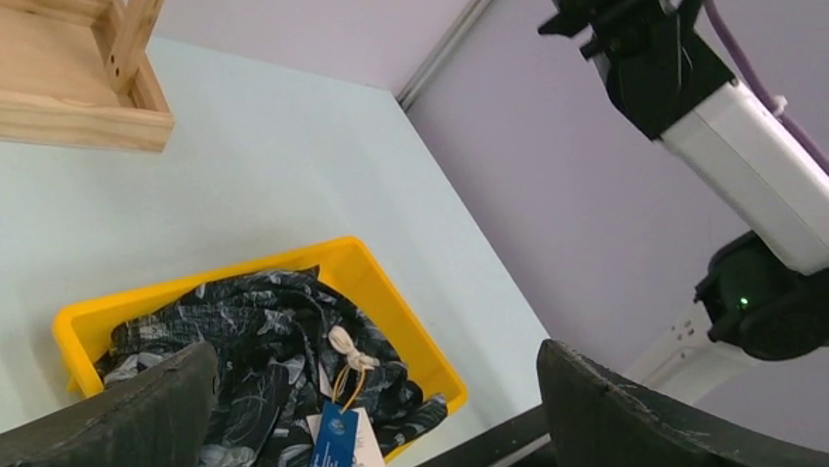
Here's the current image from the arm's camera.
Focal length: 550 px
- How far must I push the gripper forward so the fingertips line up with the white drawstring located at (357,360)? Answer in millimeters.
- 208 millimeters
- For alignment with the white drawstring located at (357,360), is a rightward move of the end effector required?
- no
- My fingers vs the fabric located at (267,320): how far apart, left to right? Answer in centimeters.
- left 11.2 centimeters
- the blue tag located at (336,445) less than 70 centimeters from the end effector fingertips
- yes
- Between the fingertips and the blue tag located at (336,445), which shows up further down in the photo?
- the blue tag located at (336,445)
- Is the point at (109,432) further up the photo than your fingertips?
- no
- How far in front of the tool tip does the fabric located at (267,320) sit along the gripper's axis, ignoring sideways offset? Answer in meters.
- 0.240 meters
